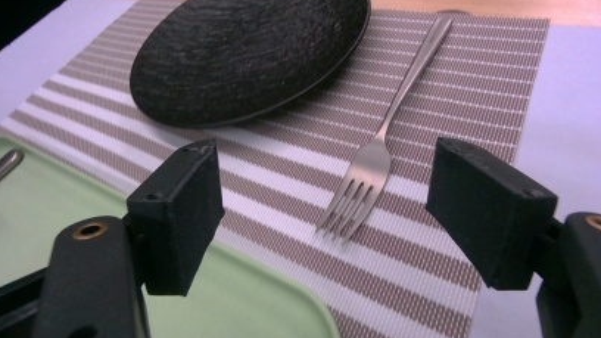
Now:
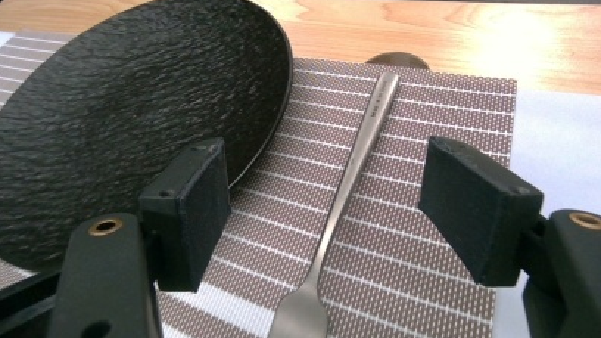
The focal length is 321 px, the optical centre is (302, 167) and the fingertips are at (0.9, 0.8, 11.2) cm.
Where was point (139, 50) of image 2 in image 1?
[245, 2]
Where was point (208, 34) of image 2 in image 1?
out of view
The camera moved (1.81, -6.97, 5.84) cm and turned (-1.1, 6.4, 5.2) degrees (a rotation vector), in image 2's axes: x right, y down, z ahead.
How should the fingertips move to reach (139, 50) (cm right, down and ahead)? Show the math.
In image 1: (245, 2)
Lens distortion: small
Corrected for the turn = (245, 2) rotated by (1.1, -6.4, -5.2) degrees = (191, -3)
Parallax in y = -3 − 50 = -53 px
Pixels from centre = -3 − 167 = -170 px
Depth = (focal length × move down − pixels from centre × move ahead) ÷ parallax = (321 × (-6.97) − (-170) × 5.84) ÷ (-53) = (-2237.37 − (-992.8)) ÷ (-53) = -1244.57 ÷ (-53) = 23.5 cm
Right of the camera ≈ -12.0 cm
Down from the camera ≈ -8.7 cm
From the fingertips = (right, down, depth) − fingertips = (-12.0, -8.7, 23.5) − (0.9, 0.8, 11.2) = (-12.9, -9.5, 12.3) cm
If I closed now, would that point be between the fingertips? no
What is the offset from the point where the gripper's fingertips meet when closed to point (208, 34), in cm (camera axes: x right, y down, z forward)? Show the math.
In image 1: out of view, so can't triangulate
Estimated depth ≈ 22.3 cm
Right of the camera = (x − centre x) × depth ÷ focal length = (208 − 302) × 22.3 ÷ 321 = -6.5 cm
Down from the camera = (y − centre y) × depth ÷ focal length = (34 − 167) × 22.3 ÷ 321 = -9.2 cm
From the fingertips = (right, down, depth) − fingertips = (-6.5, -9.2, 22.3) − (0.9, 0.8, 11.2) = (-7.4, -10.0, 11.1) cm
If I closed now, would that point be between the fingertips? no
